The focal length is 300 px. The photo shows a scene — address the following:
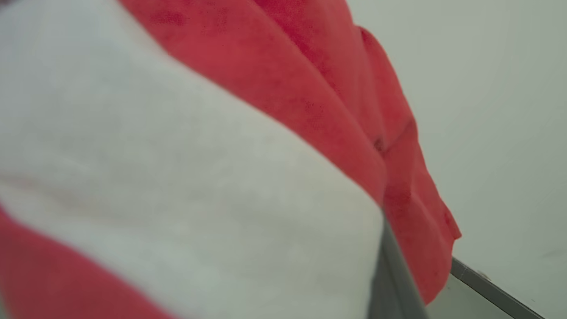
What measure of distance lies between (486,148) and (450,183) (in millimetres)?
103

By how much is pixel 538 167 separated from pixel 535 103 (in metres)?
0.096

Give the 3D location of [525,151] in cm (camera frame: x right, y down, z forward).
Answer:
(35.8, -1.2, 39.7)

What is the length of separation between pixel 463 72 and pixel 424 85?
0.073m

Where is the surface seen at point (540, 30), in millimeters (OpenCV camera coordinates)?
(327, -166, 334)

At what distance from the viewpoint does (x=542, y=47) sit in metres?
0.339

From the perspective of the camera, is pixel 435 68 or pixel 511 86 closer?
pixel 511 86

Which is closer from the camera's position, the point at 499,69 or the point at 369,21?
the point at 499,69

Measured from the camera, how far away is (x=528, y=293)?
464 millimetres

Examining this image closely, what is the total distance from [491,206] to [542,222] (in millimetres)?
76

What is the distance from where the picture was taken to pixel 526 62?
36.0cm

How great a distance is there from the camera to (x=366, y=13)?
1.811 ft

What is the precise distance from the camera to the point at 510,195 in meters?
0.437

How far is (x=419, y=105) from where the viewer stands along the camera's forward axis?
523mm

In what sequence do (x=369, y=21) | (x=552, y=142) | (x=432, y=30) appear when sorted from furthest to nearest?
(x=369, y=21)
(x=432, y=30)
(x=552, y=142)

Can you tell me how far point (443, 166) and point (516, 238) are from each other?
0.167m

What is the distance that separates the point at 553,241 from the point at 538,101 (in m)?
0.221

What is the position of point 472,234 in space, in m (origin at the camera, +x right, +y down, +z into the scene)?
(0.353, 0.141, 0.521)

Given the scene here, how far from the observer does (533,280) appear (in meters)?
0.450

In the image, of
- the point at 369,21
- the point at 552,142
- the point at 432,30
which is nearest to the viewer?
the point at 552,142

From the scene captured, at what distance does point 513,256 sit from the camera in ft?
1.532

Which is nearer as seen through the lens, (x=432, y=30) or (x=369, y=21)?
(x=432, y=30)

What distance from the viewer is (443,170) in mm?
527
